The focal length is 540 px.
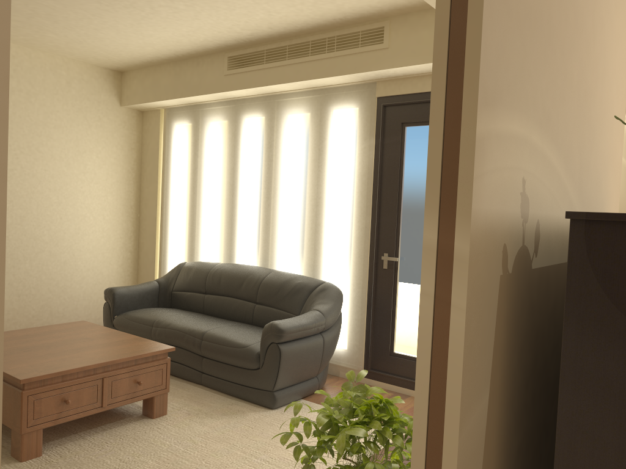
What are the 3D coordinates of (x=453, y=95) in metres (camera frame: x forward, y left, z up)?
(1.19, -0.31, 0.30)

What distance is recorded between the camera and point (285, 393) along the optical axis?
404cm

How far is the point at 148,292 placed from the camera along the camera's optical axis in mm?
5486

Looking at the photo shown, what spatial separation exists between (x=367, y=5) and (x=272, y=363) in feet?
8.90

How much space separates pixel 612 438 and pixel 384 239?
341cm

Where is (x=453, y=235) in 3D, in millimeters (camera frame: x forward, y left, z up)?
(1189, -309, -2)

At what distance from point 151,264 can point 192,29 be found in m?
2.94

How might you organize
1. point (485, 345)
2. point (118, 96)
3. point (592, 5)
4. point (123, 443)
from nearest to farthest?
point (485, 345) → point (592, 5) → point (123, 443) → point (118, 96)

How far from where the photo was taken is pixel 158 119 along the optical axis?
6.43 meters

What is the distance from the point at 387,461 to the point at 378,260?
3141mm

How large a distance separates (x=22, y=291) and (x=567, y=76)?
5.55m

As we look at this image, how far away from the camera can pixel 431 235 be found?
4.00 ft

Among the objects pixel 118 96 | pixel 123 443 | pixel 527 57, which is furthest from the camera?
pixel 118 96

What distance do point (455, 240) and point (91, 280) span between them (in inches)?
228

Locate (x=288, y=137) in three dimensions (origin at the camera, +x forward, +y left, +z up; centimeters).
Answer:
(518, 23, 93)

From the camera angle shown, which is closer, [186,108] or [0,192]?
[0,192]

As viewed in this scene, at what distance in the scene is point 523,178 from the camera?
144cm

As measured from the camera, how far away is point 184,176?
240 inches

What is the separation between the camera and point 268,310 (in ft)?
15.6

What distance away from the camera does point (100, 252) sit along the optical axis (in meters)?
6.28

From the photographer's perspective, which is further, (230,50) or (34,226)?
(34,226)

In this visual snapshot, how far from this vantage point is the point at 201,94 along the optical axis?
5.51 m

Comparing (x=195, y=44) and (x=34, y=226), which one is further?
(x=34, y=226)
